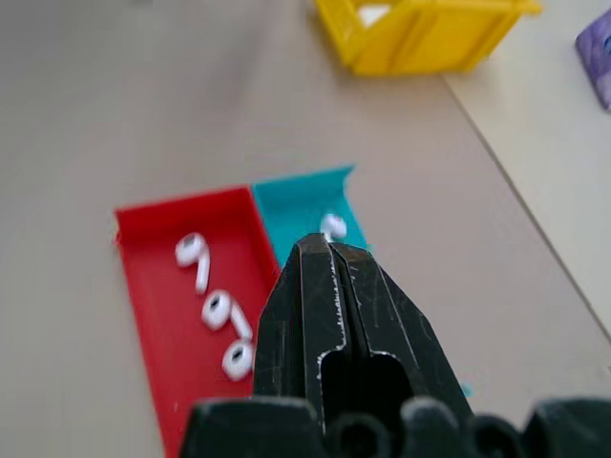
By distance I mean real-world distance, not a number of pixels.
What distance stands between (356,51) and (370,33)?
0.02m

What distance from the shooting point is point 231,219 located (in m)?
0.22

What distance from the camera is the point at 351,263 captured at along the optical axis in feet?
0.25

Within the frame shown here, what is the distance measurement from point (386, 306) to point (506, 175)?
0.30 meters

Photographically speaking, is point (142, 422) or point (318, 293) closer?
point (318, 293)

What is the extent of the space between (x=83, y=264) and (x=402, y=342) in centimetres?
18.8

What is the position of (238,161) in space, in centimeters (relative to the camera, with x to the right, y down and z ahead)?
(-4.1, -4.3, 25.0)

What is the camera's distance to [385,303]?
0.07 metres

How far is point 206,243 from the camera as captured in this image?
0.21m

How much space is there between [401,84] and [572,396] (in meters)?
0.27

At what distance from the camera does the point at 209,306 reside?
0.634 feet

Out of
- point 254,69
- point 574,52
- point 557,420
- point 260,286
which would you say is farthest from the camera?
point 574,52

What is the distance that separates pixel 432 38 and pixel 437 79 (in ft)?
0.20

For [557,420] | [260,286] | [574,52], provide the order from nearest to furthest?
[557,420] < [260,286] < [574,52]

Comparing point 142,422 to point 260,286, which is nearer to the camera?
point 142,422

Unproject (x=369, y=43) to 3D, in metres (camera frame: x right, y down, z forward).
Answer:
(0.052, -0.138, 0.280)

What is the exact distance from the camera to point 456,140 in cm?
32.2

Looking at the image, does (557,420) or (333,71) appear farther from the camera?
(333,71)

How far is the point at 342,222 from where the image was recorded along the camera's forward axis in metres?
0.24

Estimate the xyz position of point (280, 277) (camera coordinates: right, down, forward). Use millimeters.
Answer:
(-4, 10, 74)

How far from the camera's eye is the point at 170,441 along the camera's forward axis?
0.552 feet

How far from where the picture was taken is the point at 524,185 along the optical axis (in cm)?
31.7

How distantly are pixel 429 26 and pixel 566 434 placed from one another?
0.31 m
